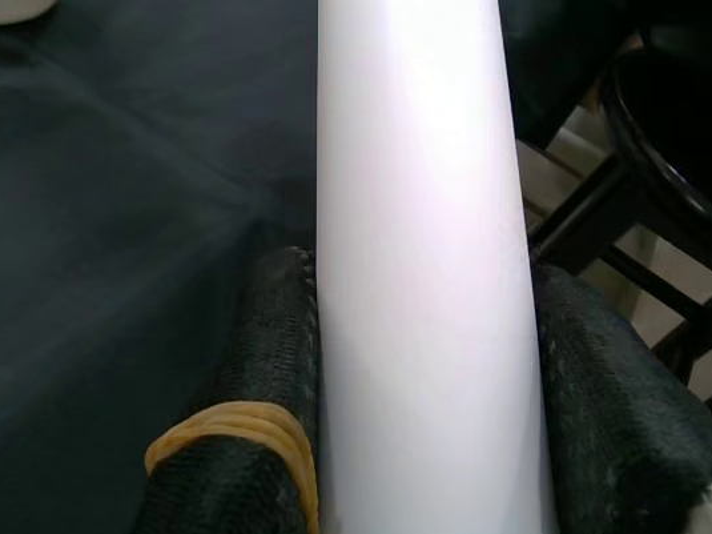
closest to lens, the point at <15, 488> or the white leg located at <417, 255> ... the white leg located at <417, 255>
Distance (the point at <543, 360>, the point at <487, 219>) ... 2.2 cm
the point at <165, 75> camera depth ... 19.3 cm
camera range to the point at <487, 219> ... 7.9 cm
